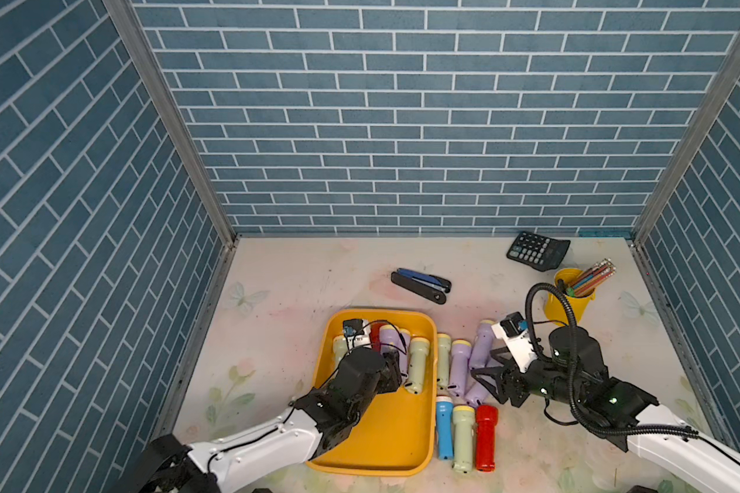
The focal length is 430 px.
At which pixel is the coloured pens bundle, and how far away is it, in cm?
(598, 273), 94.9 cm
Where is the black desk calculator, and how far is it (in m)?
(543, 254), 1.173 m
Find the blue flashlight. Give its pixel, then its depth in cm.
(445, 409), 87.8 cm
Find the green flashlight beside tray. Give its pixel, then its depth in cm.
(444, 340), 97.8 cm
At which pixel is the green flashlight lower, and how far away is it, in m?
(464, 462), 0.814 m
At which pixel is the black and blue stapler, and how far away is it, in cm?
(434, 288), 110.1 cm
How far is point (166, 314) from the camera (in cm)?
97.8
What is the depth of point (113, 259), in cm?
80.4
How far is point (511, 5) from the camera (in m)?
0.82
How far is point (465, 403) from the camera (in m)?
0.91
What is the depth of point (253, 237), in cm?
125.6
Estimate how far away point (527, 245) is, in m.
1.20
